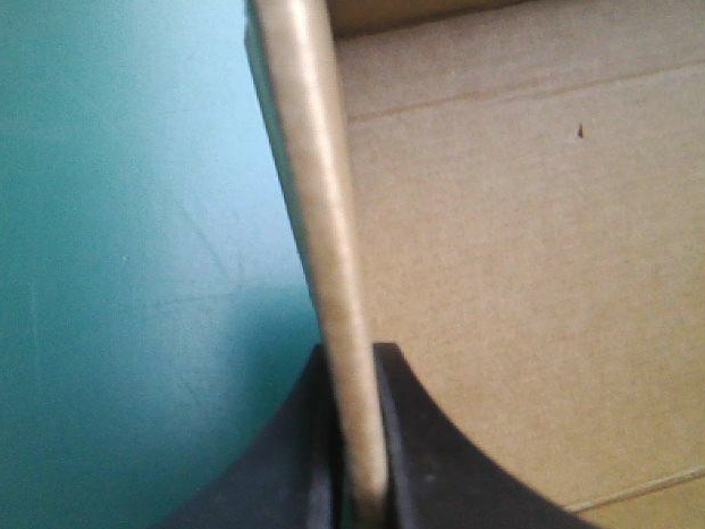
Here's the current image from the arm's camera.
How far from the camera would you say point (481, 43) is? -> In this image, the depth of point (481, 43) is roughly 0.158 meters.
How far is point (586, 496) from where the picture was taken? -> The camera's distance to point (586, 496) comes out to 0.191 meters.
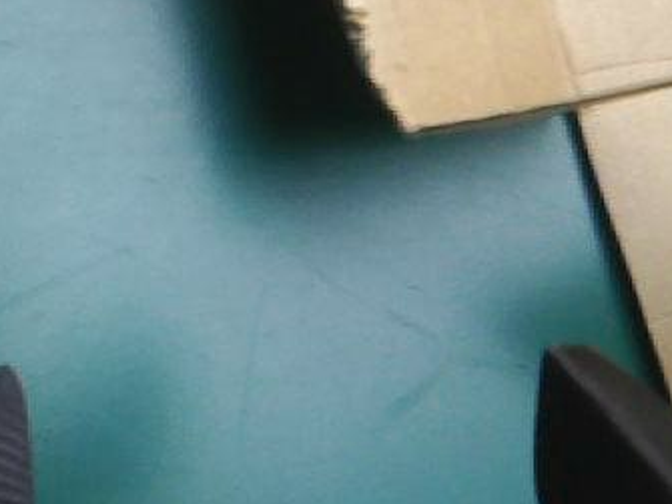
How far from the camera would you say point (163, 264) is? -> In this image, the depth of point (163, 264) is roughly 0.216 meters.
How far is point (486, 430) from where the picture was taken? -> The camera's distance to point (486, 430) comes out to 0.246 meters.
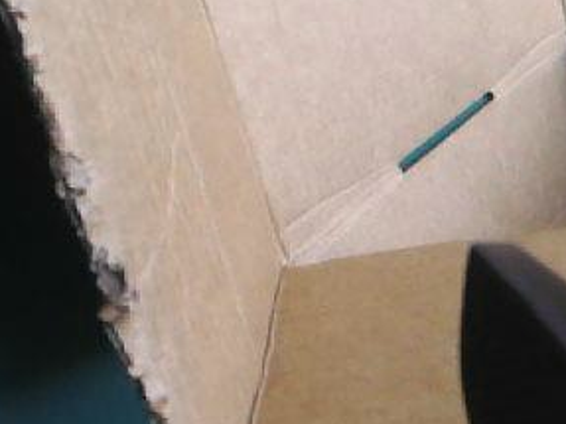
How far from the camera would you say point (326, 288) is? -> In this image, the depth of point (326, 288) is roughly 0.250 meters.
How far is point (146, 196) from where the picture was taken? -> The camera's distance to point (146, 196) comes out to 0.185 meters.
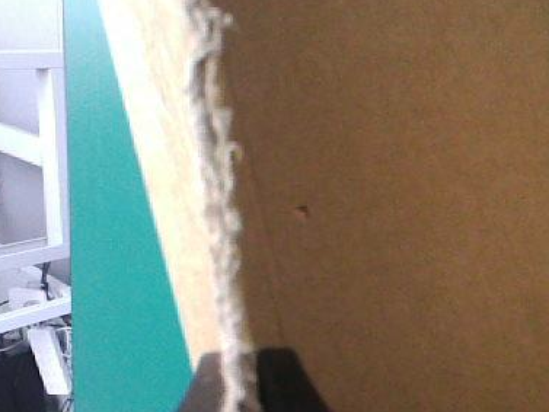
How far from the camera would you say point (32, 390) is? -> In this image, the depth of point (32, 390) is roughly 2.320 meters.
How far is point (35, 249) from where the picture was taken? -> The camera's distance to point (35, 249) comes out to 2.172 meters.
